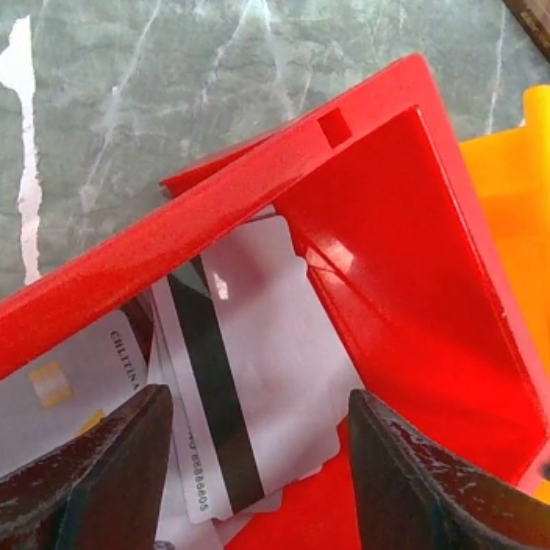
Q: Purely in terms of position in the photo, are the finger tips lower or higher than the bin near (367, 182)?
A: In the photo, the finger tips appear lower than the bin near (367, 182).
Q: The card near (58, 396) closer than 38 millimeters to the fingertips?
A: no
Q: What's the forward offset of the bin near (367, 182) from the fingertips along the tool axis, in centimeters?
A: That'd be 5.5 centimeters.
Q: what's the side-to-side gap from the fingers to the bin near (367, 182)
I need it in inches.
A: 1.0 inches right to line up with the bin near (367, 182).
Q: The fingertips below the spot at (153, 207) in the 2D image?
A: Yes.
